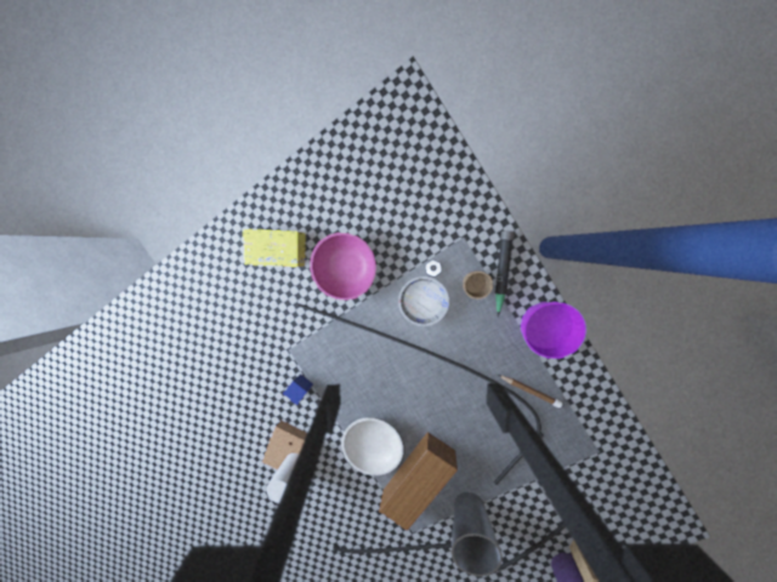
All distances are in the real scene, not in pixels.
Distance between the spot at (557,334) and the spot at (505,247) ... 15 centimeters
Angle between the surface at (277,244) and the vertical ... 90 deg
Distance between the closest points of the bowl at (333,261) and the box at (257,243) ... 2 centimeters
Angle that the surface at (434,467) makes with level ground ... 0 deg
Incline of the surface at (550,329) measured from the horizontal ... 0 deg
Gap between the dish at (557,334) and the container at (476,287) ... 6 centimeters
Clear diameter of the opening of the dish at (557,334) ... 8 centimeters
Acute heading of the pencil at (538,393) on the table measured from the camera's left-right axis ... 24 deg
